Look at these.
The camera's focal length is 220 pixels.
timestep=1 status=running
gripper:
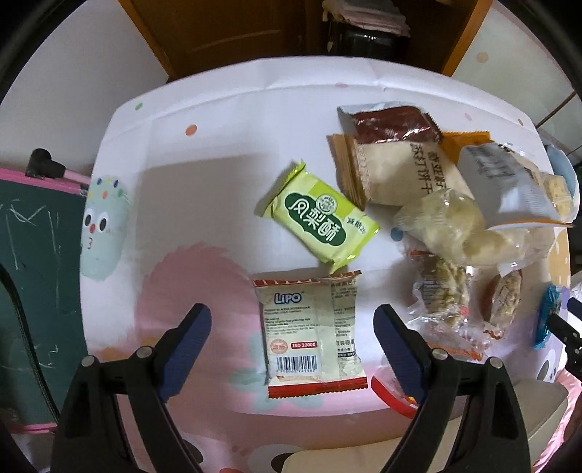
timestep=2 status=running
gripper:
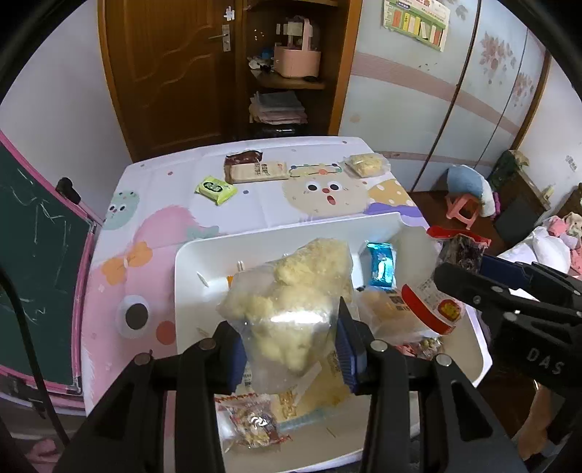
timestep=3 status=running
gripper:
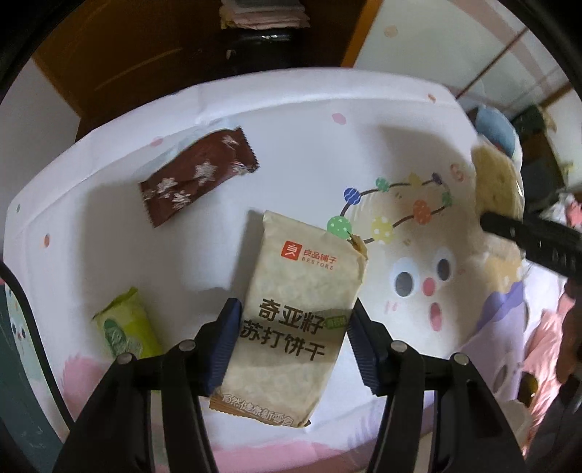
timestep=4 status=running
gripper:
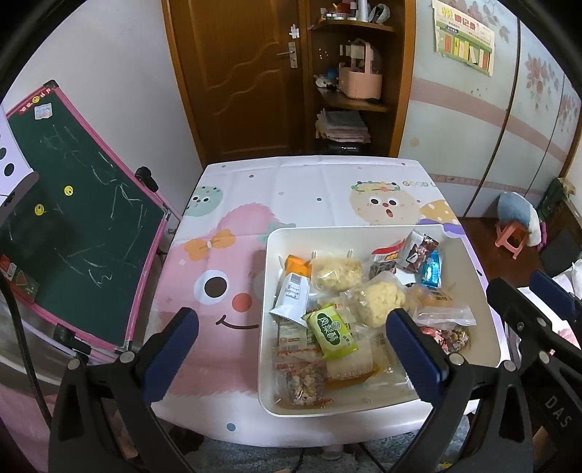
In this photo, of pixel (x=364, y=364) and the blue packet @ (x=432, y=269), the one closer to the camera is pixel (x=364, y=364).
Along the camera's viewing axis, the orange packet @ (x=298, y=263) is three hundred sixty-four millimetres out.
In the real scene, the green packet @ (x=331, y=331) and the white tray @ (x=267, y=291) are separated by ninety-four millimetres, point to point.
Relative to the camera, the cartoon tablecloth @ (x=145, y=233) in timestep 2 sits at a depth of three hundred forty-three millimetres.
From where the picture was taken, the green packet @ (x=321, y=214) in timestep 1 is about one hundred forty millimetres away.
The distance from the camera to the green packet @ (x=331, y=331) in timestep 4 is two hundred fifty-seven millimetres.
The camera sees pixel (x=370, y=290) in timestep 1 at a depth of one hundred forty-seven millimetres.
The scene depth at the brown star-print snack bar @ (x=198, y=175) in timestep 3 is one hundred forty-four millimetres.
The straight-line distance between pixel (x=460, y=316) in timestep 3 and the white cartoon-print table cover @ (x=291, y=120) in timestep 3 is two hundred forty-five millimetres.
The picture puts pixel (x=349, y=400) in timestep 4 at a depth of two hundred thirty-eight millimetres.
